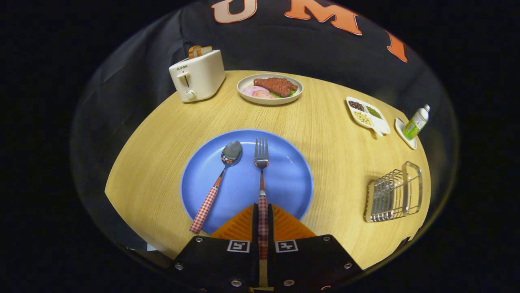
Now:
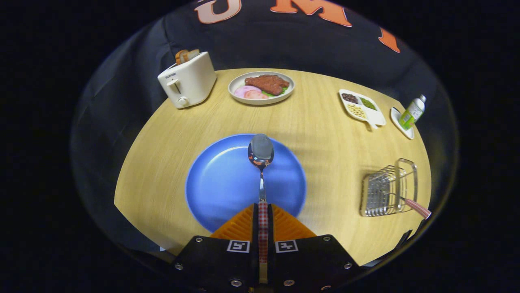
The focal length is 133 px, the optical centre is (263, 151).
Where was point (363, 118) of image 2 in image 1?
[369, 125]
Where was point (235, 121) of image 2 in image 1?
[241, 119]
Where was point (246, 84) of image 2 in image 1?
[255, 84]
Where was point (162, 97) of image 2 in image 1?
[169, 92]
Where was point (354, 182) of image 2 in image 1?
[359, 187]
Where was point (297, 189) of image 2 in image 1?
[302, 191]
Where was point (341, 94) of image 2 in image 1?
[348, 101]
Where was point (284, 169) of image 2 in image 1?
[289, 170]
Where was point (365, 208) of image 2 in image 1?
[370, 214]
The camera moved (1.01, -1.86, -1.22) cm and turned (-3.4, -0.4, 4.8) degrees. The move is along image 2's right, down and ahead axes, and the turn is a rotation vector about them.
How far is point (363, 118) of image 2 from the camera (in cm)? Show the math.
In image 1: (369, 125)
Lens distortion: too large to triangulate
Estimated depth: about 28.5 cm
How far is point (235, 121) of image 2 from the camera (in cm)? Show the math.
In image 1: (241, 119)
Lens distortion: too large to triangulate
Estimated depth: about 31.6 cm
